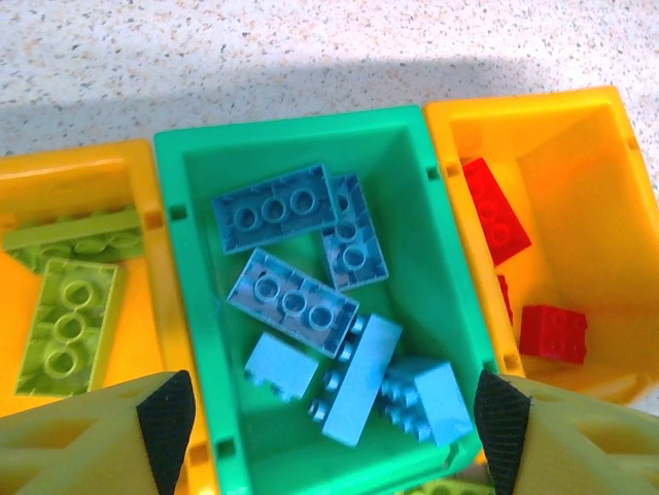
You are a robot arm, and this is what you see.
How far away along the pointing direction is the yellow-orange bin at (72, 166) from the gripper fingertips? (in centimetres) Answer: 8.0 centimetres from the fingertips.
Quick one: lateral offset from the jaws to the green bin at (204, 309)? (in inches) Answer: From here, 1.9 inches to the left.
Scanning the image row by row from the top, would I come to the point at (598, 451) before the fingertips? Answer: No.
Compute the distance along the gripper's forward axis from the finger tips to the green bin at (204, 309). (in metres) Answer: Still 0.055 metres.
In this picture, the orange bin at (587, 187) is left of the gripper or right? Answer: Right, judging by the image.
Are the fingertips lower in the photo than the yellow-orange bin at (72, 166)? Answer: Yes.
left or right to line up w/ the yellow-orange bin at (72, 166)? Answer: I'd say left.
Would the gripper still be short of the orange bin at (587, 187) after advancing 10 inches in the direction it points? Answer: no
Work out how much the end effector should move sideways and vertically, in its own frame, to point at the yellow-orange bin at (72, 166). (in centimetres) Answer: You'd move 10.1 centimetres to the left and 3.1 centimetres up.
